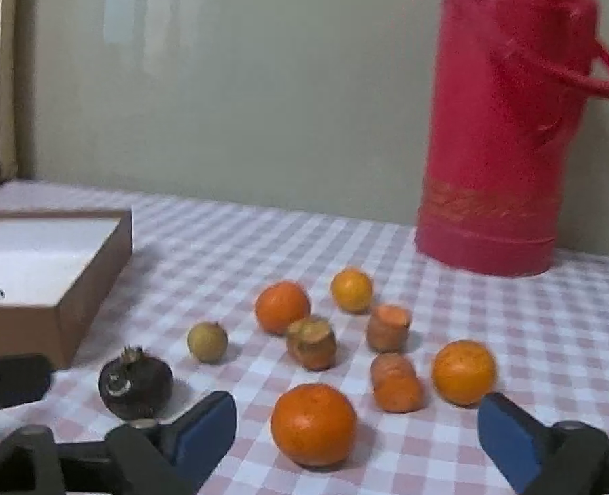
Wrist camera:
Operator: What is the depth value of point 0,177? Tell me briefly.
Robot: That's 791 mm.
Operator: Which sits further from the lens, point 534,105 or point 186,131? Tell me briefly.
Robot: Point 186,131 is further.
Operator: Depth reading at point 537,253? Tell me briefly.
Robot: The camera is 470 mm from point 537,253.
Operator: How far is point 313,282 from where the picture was taken? Tell me briefly.
Robot: 443 mm or so.
